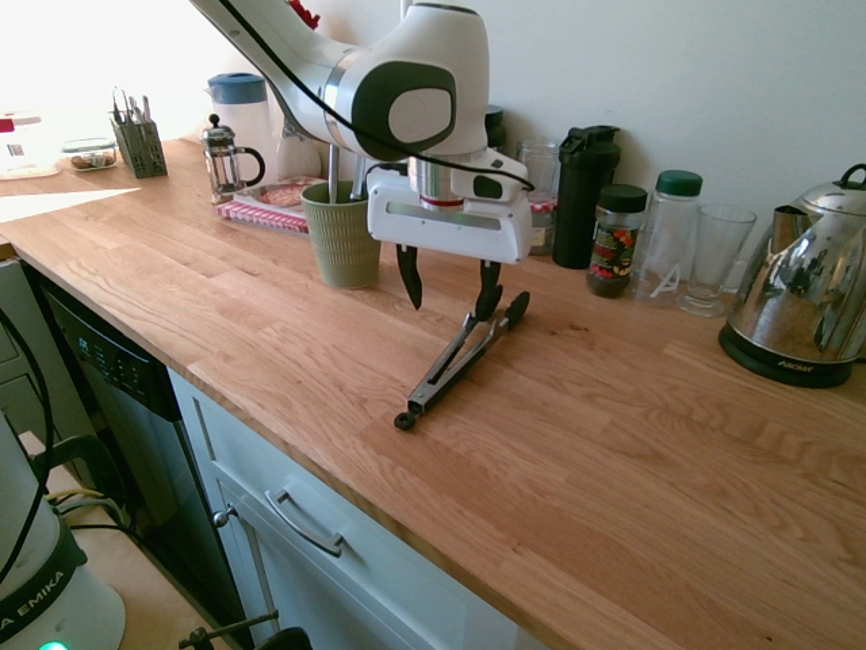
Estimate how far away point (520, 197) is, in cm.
58.0
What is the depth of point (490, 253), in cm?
61.2
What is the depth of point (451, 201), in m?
0.59
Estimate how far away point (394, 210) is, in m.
0.64
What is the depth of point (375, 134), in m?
0.47
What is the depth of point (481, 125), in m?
0.55
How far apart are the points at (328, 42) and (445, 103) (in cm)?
13.9
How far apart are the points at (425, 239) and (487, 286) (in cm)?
9.4
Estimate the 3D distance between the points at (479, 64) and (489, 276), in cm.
23.0
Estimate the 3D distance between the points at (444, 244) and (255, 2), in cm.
30.0
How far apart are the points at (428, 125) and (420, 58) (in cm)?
5.6
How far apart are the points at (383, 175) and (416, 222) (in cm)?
6.8
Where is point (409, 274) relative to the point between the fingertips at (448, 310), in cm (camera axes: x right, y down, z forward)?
-5.1, -4.6, -1.9
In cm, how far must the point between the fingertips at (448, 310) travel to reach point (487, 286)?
7.8
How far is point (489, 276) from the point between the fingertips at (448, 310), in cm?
8.9
